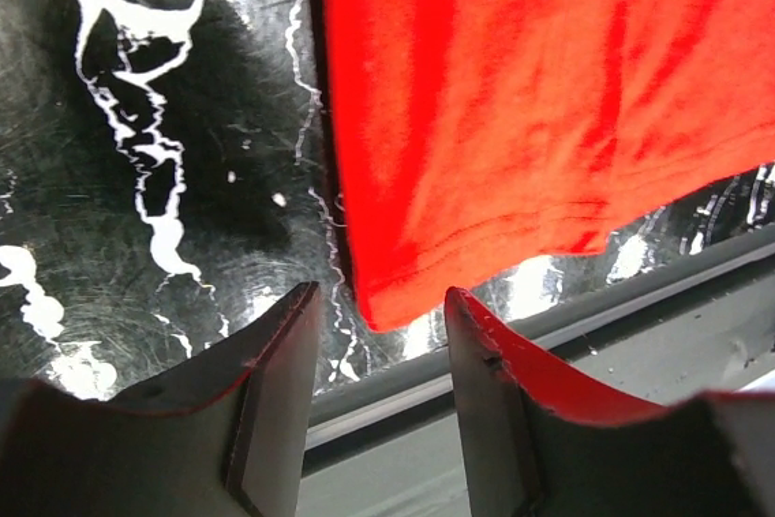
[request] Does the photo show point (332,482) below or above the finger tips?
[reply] below
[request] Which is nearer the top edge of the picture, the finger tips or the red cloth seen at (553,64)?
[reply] the red cloth seen at (553,64)
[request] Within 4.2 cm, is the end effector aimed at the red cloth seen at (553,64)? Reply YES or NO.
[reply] NO
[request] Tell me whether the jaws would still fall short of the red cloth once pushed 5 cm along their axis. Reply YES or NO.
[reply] YES
